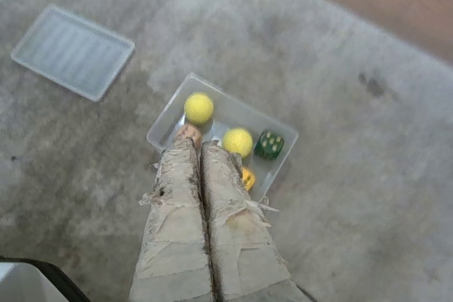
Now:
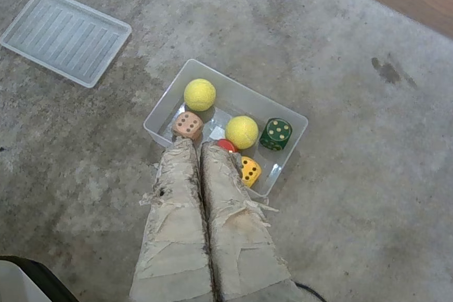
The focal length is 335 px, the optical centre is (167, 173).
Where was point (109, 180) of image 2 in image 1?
[114, 188]
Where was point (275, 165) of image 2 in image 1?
[269, 174]
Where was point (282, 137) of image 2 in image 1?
[274, 148]
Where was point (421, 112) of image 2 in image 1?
[403, 124]
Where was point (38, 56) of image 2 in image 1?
[47, 71]
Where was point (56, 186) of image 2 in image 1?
[65, 193]
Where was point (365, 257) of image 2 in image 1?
[351, 259]
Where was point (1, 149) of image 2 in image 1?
[13, 158]
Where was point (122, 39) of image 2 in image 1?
[125, 55]
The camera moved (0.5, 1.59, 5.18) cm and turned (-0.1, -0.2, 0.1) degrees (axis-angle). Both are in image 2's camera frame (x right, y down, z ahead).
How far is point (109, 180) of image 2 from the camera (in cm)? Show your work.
Match in image 1: (114, 188)
Lens distortion: small
Corrected for the turn = (114, 188) rotated by (0.1, 0.2, -0.1) degrees = (115, 187)
Parallax in y = 187 - 180 = 7 px, too small to triangulate
Depth by eye ≈ 67.4 cm
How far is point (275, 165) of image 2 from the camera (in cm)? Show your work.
Match in image 1: (269, 174)
Lens distortion: small
Corrected for the turn = (269, 174) rotated by (0.1, 0.2, -0.1) degrees = (270, 173)
Parallax in y = 173 - 165 = 8 px, too small to triangulate
Depth by eye ≈ 66.3 cm
